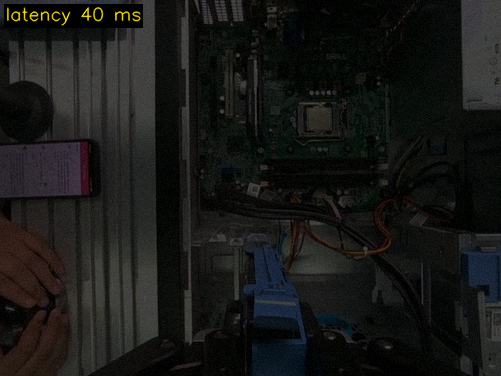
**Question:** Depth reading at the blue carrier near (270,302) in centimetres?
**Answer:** 12.8 cm.

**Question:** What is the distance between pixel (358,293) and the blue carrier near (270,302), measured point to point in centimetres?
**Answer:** 33.1 cm.

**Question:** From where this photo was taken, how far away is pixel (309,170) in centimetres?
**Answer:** 39.7 cm.

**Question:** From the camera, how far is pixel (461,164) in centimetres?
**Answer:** 40.2 cm.

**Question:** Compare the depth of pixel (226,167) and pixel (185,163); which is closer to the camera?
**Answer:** Pixel (185,163).

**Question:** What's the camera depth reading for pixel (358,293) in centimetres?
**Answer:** 41.5 cm.

